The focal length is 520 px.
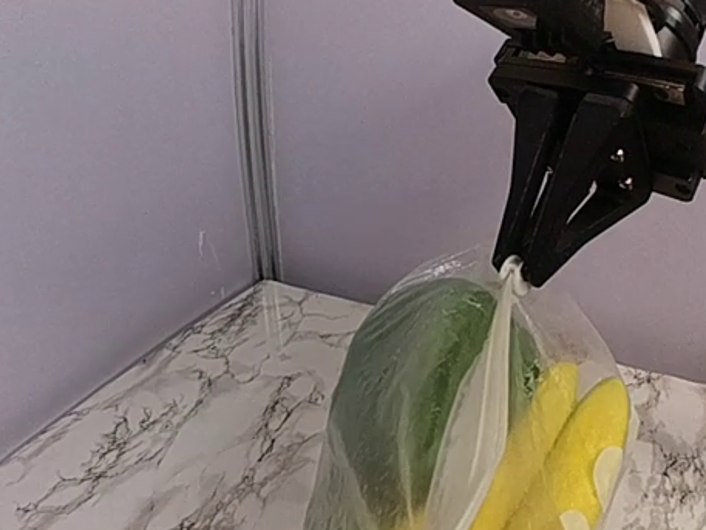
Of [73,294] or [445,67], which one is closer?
[73,294]

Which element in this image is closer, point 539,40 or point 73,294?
point 539,40

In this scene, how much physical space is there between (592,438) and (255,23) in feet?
2.120

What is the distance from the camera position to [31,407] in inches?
18.70

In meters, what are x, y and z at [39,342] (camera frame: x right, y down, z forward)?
(-0.334, 0.073, 0.482)

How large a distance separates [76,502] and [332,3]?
60.3 centimetres

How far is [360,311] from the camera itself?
65.8 cm

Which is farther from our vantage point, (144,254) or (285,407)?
(144,254)

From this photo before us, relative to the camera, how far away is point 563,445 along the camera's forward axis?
189 mm

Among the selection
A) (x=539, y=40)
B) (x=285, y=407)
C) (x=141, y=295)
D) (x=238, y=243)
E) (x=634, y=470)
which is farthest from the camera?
(x=238, y=243)

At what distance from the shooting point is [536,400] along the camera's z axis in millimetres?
199

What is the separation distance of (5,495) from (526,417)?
46.1cm

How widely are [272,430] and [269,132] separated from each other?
41.8cm

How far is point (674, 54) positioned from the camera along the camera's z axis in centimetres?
19.1

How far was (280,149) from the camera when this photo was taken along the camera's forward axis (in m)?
0.710

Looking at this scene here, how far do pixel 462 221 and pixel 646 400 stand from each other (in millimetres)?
295

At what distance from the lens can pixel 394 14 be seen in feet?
1.844

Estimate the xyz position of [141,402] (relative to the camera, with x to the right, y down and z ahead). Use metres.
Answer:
(-0.225, 0.139, 0.506)

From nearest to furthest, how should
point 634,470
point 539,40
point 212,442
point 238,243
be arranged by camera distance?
1. point 539,40
2. point 634,470
3. point 212,442
4. point 238,243

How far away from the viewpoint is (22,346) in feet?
1.523

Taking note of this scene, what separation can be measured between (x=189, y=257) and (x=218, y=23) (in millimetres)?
307

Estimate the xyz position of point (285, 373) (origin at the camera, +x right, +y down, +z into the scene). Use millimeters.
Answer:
(-73, 114, 545)

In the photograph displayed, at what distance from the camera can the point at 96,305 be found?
0.544m
